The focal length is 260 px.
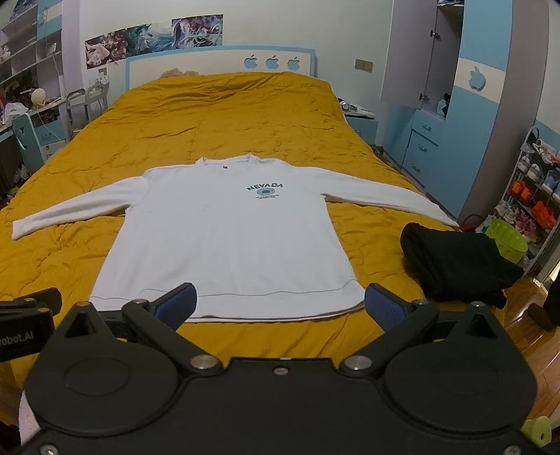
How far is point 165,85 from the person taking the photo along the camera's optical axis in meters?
1.37

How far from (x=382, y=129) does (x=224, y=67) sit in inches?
60.58

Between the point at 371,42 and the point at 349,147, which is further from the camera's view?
the point at 371,42

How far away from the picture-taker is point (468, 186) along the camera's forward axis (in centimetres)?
134.5

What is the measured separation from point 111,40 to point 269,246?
2111 millimetres

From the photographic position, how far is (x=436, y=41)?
1.39m

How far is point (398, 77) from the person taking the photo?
1.60 m

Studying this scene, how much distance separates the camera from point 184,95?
138.3 cm

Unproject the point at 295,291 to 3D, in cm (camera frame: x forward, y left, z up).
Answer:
(37.5, -1.9, -9.6)

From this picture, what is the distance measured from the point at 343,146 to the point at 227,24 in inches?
54.45

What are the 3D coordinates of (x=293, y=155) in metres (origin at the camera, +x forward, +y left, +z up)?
(0.902, -0.039, 0.252)

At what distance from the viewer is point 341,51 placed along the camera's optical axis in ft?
5.78

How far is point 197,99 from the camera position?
1.42 m

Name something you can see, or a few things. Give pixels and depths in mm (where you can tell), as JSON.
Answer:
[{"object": "white long-sleeved sweatshirt", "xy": [224, 238], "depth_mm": 444}, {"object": "black folded garment", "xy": [455, 265]}, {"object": "mustard-yellow quilt", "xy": [217, 116], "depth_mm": 1284}]

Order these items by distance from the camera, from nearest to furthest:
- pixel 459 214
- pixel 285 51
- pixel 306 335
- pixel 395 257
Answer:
1. pixel 306 335
2. pixel 395 257
3. pixel 459 214
4. pixel 285 51

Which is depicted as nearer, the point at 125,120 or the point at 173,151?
the point at 173,151

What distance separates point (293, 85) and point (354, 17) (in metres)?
0.92

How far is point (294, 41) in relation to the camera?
5.388ft
